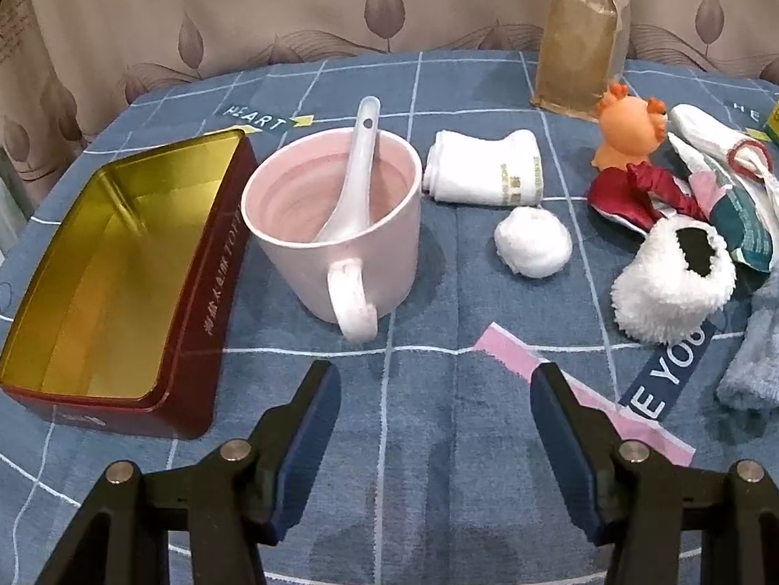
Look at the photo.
(1) If the image centre were the origin and the x-axis pointed right, would the white sock ball's x value be positive or negative?
Solution: positive
(2) From the camera's view, a person staring at the white sock ball hears 'look at the white fluffy slipper sock @ 672,287'. Which way do they turn, left or right?
Solution: right
(3) Say someone nudges the white fluffy slipper sock @ 672,287 straight toward the middle of the picture. Would it slide right or left?
Solution: left
